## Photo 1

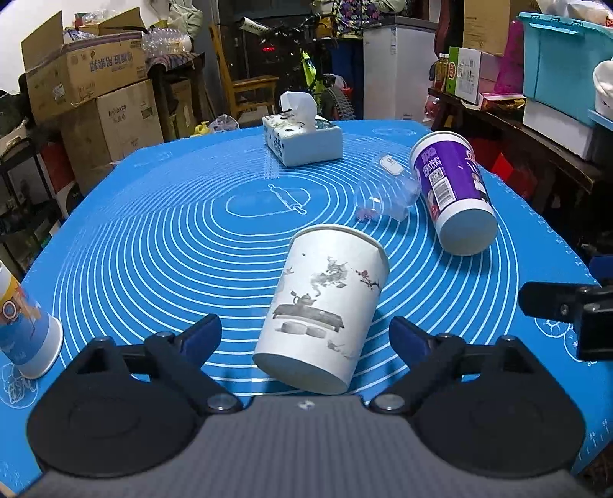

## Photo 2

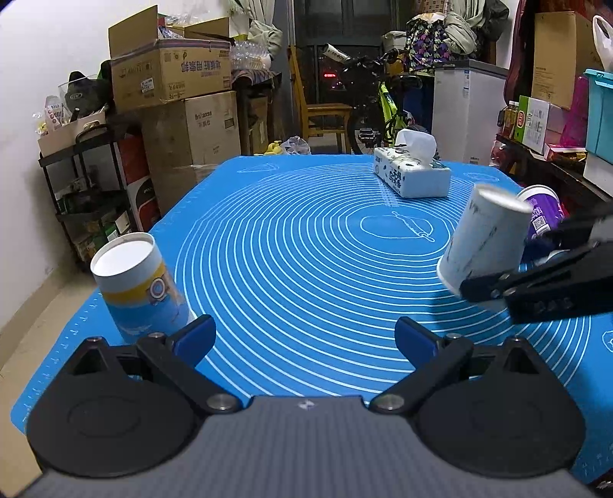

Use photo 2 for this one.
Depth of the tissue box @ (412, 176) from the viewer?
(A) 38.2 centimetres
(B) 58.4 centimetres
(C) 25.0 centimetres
(A) 38.2 centimetres
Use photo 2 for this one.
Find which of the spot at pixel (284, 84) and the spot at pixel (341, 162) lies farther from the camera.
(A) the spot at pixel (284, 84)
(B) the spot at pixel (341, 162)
(A) the spot at pixel (284, 84)
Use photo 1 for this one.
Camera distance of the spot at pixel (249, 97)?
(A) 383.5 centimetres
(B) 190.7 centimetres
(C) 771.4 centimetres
(B) 190.7 centimetres
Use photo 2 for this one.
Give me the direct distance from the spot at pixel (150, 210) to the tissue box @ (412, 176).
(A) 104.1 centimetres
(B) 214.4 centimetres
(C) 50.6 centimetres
(A) 104.1 centimetres
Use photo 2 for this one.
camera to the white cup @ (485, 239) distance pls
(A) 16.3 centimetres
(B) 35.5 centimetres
(A) 16.3 centimetres
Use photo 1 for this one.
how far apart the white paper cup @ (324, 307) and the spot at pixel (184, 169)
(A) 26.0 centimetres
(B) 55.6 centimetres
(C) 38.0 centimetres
(C) 38.0 centimetres
